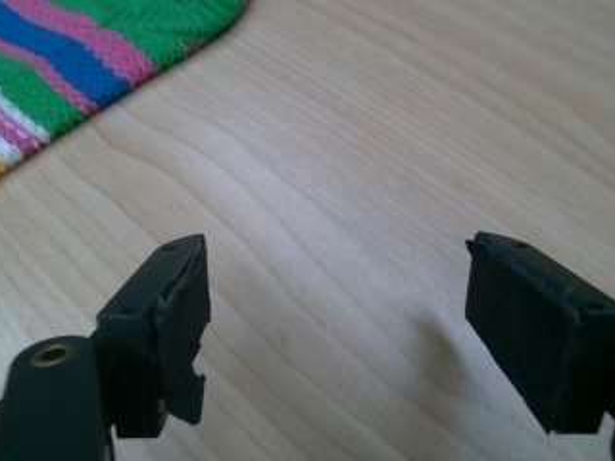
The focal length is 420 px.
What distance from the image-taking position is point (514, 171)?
0.466 ft

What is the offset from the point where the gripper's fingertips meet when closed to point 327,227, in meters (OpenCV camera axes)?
(-0.001, -0.007, 0.021)

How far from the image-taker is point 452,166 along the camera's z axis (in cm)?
14.3

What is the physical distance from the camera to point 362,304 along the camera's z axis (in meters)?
0.121

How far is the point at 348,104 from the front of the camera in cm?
15.7

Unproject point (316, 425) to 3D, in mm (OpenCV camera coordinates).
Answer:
(2, 50, 107)

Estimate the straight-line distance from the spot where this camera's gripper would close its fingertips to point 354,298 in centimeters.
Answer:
1.8

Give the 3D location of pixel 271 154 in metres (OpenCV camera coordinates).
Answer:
(-0.012, -0.027, 0.147)

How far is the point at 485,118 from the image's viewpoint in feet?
0.503

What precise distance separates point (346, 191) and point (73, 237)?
0.294ft

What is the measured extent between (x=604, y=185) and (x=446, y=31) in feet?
0.291

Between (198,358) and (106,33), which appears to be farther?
(106,33)

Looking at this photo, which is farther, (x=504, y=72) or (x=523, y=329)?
(x=504, y=72)

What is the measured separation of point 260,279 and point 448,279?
5.6 centimetres

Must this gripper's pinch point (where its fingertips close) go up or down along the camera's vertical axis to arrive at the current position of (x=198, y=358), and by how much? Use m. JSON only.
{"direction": "down", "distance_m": 0.029}

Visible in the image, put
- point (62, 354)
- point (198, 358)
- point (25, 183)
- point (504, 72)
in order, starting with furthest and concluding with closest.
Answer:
point (504, 72) > point (25, 183) > point (198, 358) > point (62, 354)

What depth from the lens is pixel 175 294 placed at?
7.0 cm

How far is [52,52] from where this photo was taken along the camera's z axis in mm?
162

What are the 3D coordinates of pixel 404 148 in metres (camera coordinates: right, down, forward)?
(0.034, -0.029, 0.147)

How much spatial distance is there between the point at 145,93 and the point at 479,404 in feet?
0.512

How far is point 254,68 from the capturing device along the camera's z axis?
0.549ft

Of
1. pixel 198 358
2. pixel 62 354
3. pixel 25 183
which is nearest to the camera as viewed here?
pixel 62 354

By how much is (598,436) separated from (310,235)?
0.283ft

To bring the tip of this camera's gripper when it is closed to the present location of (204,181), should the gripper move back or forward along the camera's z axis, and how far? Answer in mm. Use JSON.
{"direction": "forward", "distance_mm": 29}

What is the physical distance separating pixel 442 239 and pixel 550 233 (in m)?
0.034

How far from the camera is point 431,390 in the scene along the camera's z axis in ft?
0.362
